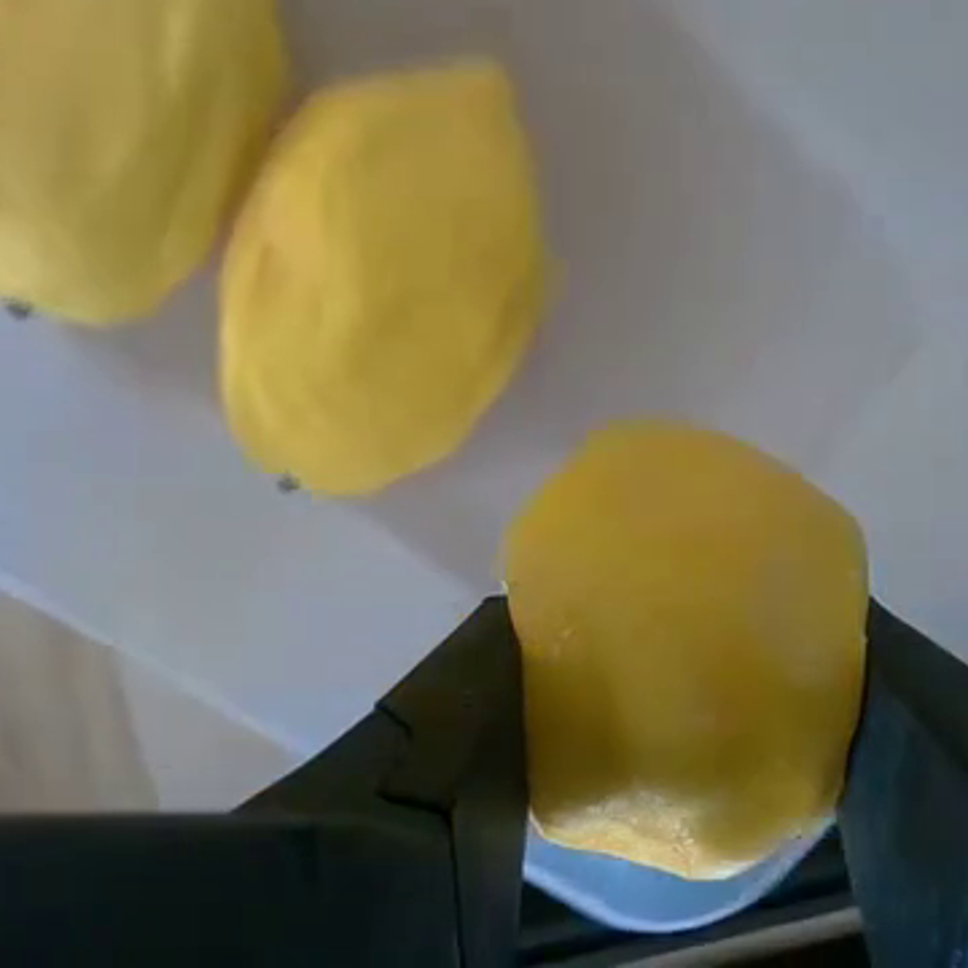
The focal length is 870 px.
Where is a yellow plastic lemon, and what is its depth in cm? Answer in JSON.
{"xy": [684, 560], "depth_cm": 8.7}
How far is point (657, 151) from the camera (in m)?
0.160
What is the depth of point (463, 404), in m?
0.129
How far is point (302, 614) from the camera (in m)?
0.182
